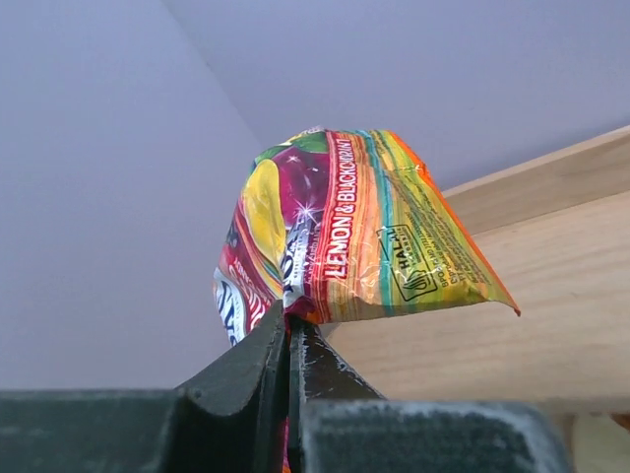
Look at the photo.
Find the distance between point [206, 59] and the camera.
About 43.6 cm
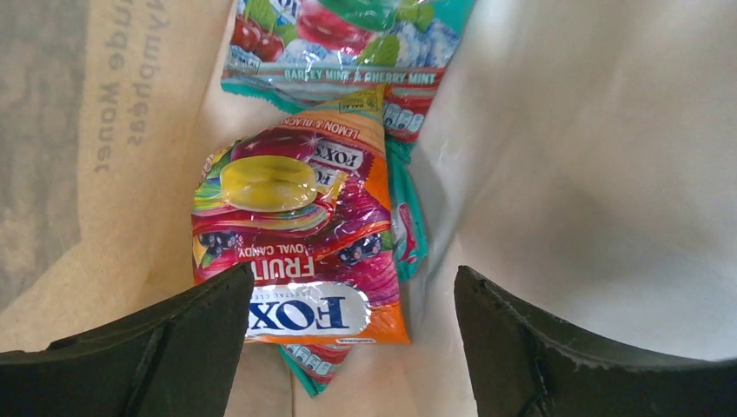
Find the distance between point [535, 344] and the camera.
About 7.8 cm
